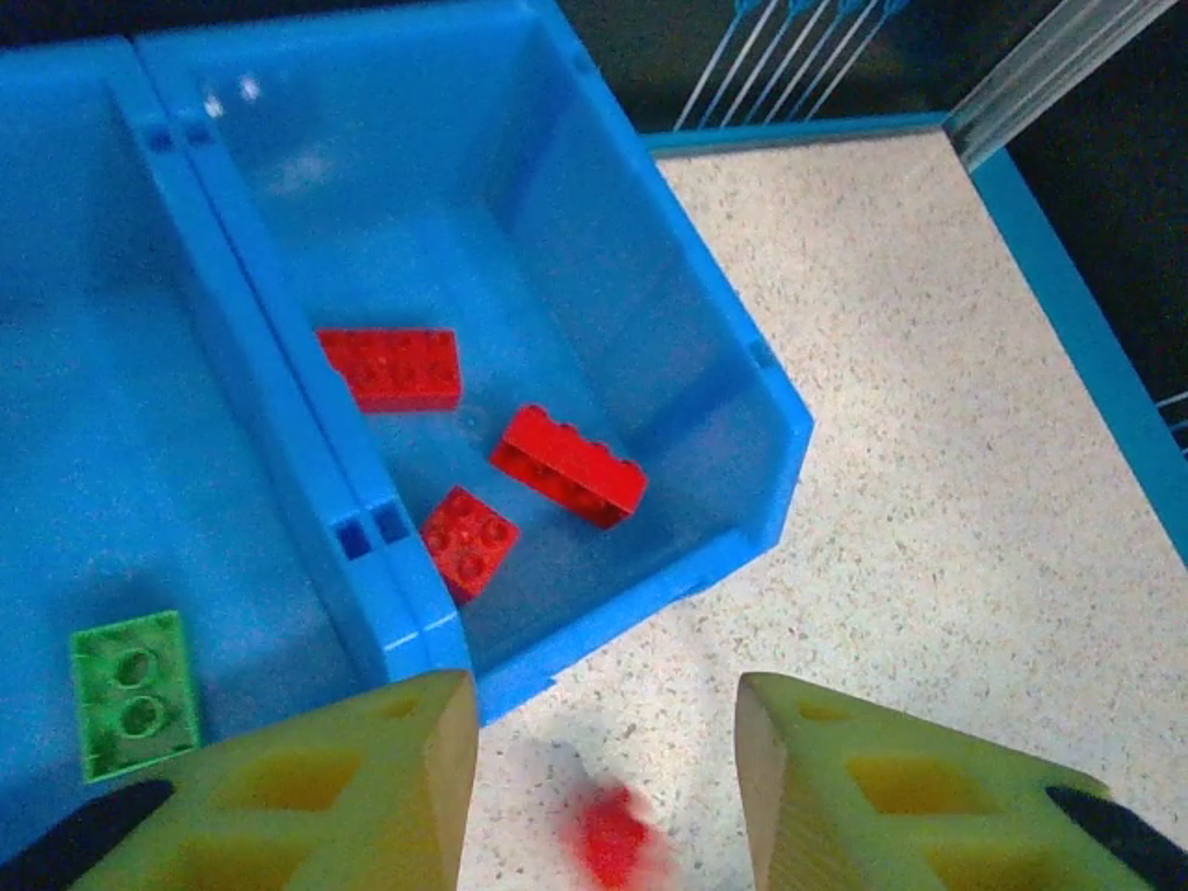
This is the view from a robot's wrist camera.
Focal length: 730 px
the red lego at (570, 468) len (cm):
6.3
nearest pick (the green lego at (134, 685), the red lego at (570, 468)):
green lego
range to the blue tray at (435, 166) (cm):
32.8
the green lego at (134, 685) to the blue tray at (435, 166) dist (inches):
9.4
